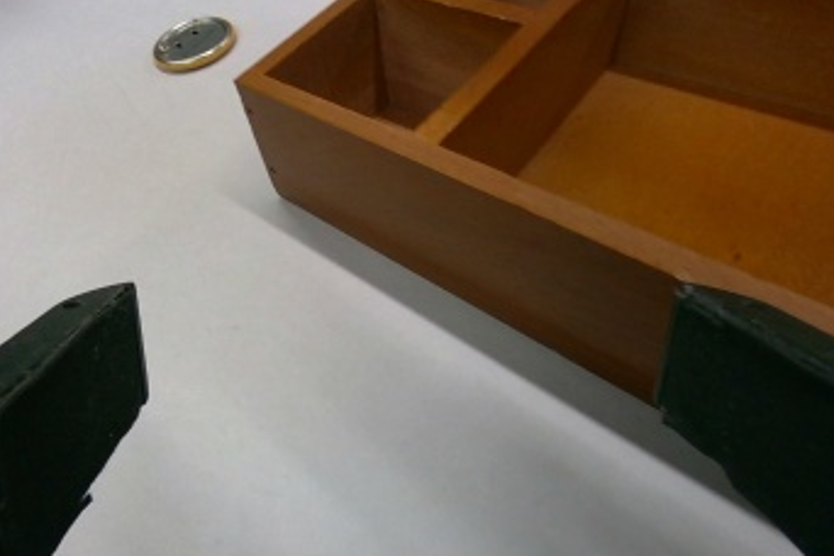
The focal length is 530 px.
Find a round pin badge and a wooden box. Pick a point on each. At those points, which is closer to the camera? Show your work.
Round pin badge: at (191, 47), depth ~ 26.6 cm
Wooden box: at (579, 135), depth ~ 18.7 cm
Compare the depths: 18.7 < 26.6
Closer to the camera: wooden box
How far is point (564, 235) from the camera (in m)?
0.109
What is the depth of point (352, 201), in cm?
16.1
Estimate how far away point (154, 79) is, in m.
0.263
